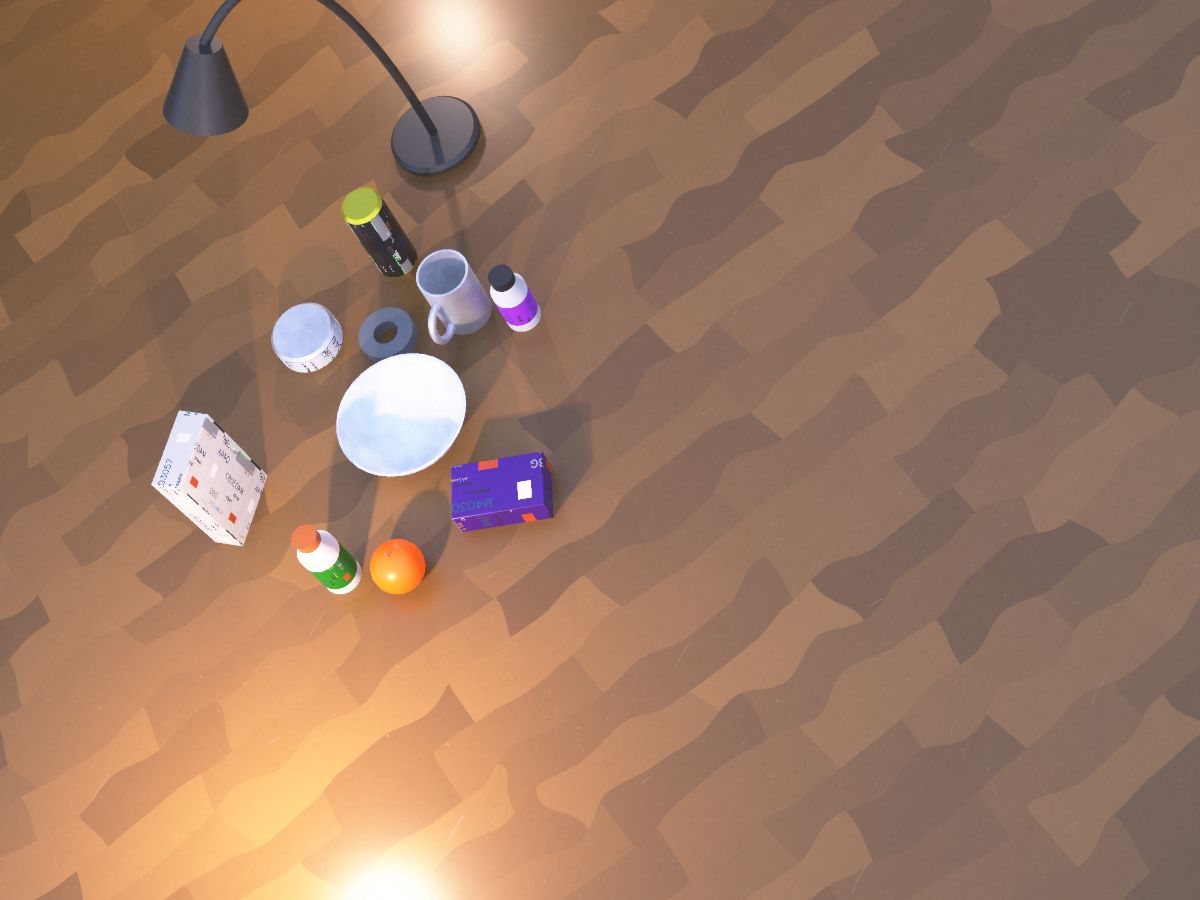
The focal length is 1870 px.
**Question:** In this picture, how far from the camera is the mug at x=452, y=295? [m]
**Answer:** 2.21 meters

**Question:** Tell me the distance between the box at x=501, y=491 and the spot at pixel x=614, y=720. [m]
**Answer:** 0.30 meters

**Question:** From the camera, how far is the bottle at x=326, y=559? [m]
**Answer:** 2.11 meters

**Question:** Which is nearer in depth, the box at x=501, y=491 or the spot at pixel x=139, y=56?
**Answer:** the box at x=501, y=491

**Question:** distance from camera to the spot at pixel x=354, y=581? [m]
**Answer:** 2.17 meters

